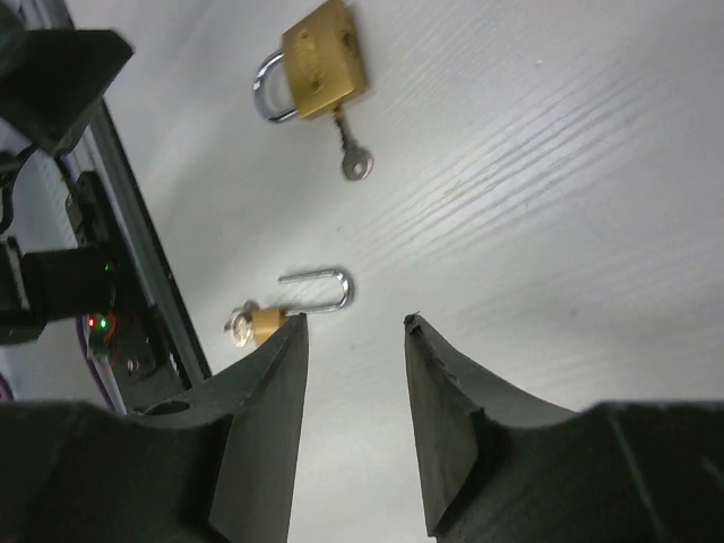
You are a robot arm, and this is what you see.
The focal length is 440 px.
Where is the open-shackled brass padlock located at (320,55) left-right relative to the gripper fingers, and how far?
0.018 m left
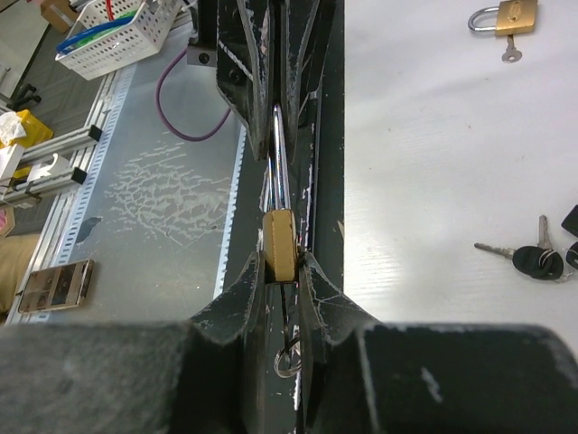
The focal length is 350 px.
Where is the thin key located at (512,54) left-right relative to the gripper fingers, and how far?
0.266 m right
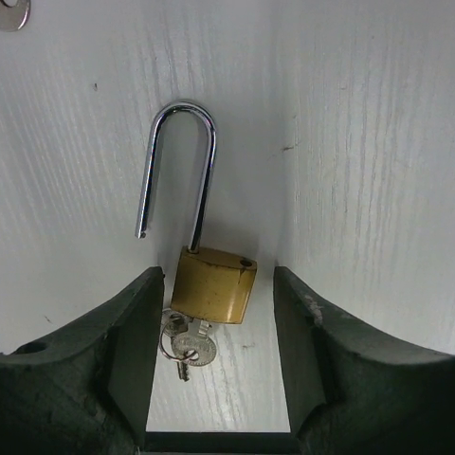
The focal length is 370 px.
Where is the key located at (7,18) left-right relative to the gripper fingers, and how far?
0.067 m left
